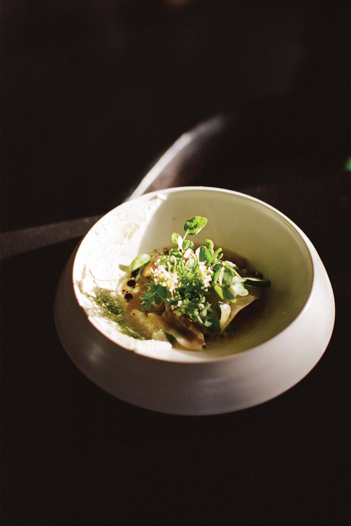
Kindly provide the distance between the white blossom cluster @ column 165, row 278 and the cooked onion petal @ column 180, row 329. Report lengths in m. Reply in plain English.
I get 0.040 m.
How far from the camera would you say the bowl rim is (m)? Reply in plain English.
Looks like 0.370 m.
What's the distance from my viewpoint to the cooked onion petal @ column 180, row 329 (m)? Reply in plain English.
It's roughly 0.412 m from the lens.
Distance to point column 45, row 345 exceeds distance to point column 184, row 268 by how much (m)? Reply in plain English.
Around 0.066 m, I think.
